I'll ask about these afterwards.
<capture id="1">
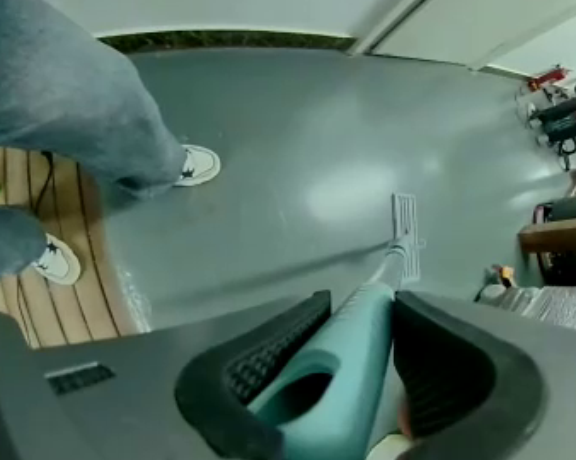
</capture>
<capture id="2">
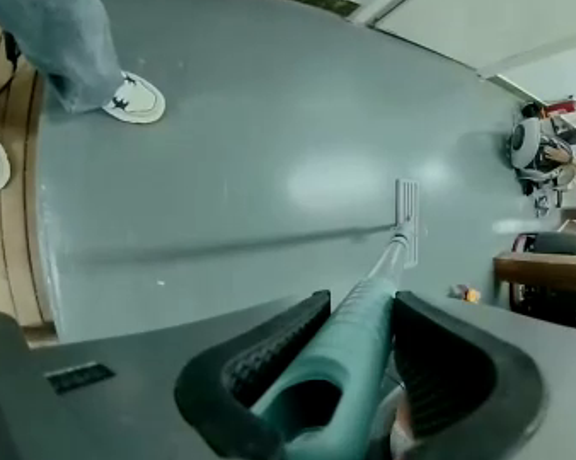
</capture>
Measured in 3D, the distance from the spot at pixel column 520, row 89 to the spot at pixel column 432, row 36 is 57.6 inches.
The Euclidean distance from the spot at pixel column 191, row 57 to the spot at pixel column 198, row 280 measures 26.7 inches.
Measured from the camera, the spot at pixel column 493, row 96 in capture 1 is 58.3 inches away.
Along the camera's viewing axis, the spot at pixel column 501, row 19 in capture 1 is 30.4 inches out.
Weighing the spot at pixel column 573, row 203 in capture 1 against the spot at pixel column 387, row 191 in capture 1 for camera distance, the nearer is the spot at pixel column 387, row 191 in capture 1.
